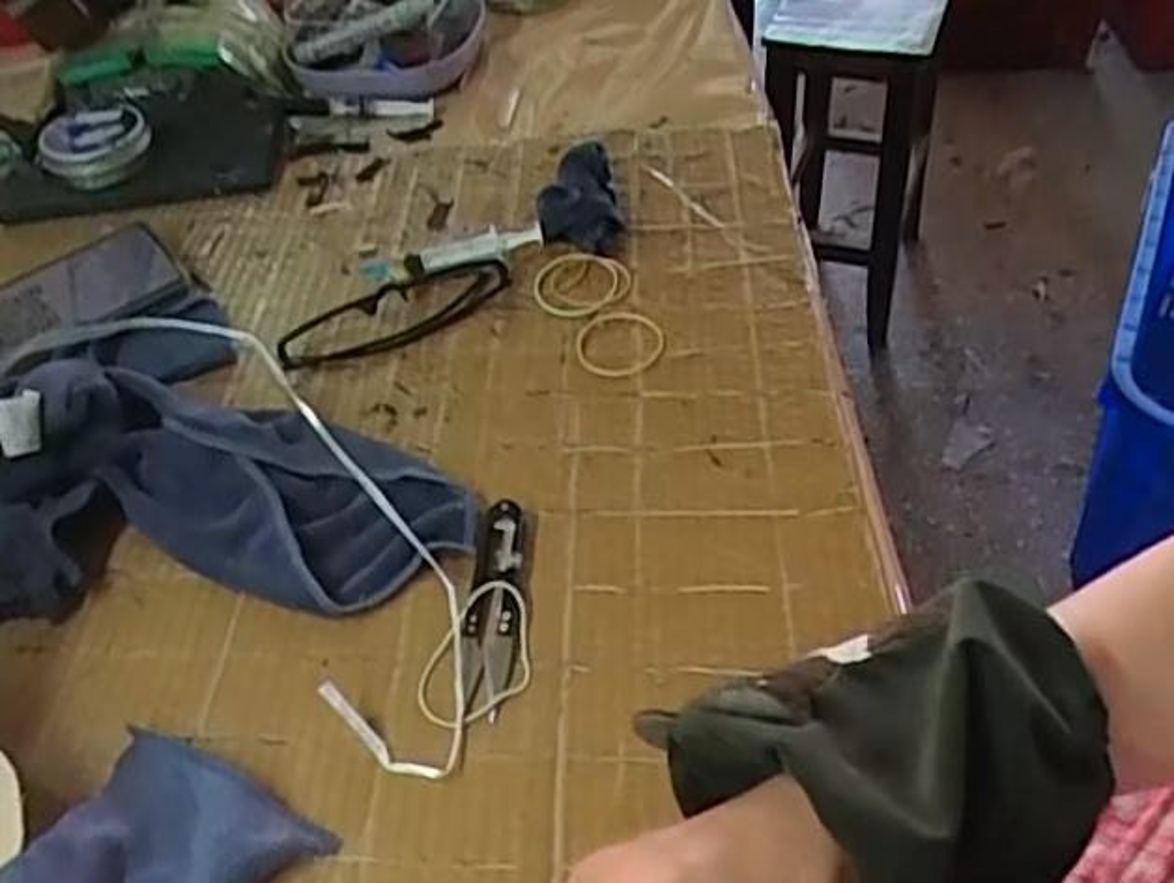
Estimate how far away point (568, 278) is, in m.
0.599
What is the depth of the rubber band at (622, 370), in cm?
56.7
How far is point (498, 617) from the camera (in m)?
0.453
